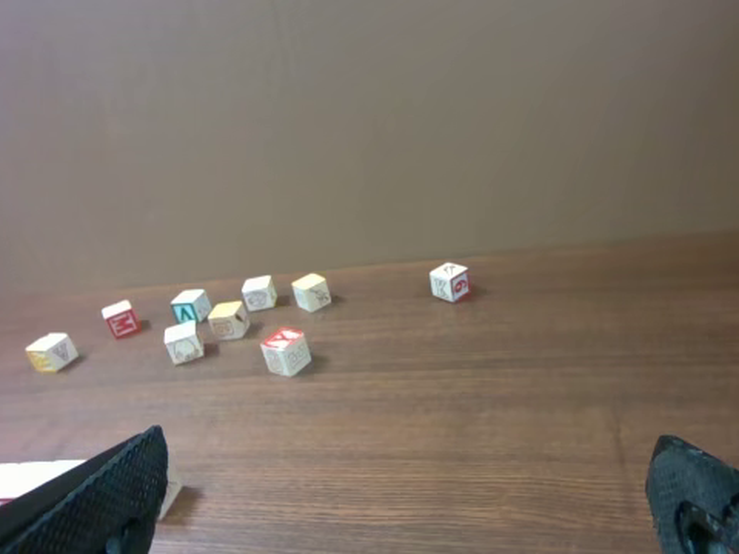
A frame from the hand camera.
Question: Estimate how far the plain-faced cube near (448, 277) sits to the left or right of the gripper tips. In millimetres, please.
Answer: right by 39 millimetres

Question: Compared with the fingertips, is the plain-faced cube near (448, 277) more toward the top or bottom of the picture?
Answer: top

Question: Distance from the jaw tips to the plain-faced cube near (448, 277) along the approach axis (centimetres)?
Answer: roughly 40.1 centimetres

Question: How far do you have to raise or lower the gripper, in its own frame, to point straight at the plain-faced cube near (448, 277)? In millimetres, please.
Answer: down by 147 millimetres

